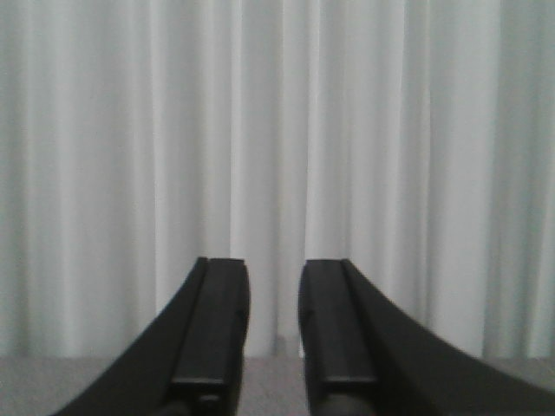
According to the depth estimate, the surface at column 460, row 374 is 6.6 cm from the camera.
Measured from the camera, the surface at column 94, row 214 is 72.4 cm away.
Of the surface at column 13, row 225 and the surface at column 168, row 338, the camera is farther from the surface at column 13, row 225.
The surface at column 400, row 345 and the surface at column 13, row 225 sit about 78.7 cm from each other.
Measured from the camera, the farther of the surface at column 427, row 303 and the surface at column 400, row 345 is the surface at column 427, row 303.
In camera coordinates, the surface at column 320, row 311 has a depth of 9.3 cm.
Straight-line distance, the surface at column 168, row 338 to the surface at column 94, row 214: 70.8 cm.
